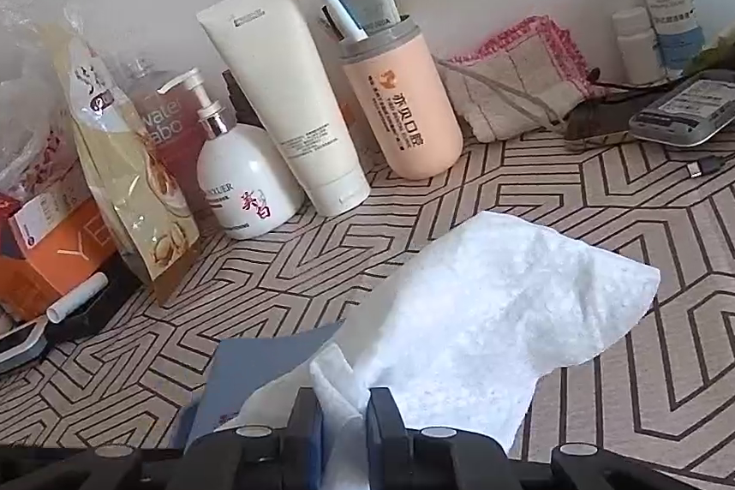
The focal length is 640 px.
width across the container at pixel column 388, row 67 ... 6.0 centimetres
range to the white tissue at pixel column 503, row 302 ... 15.8 centimetres
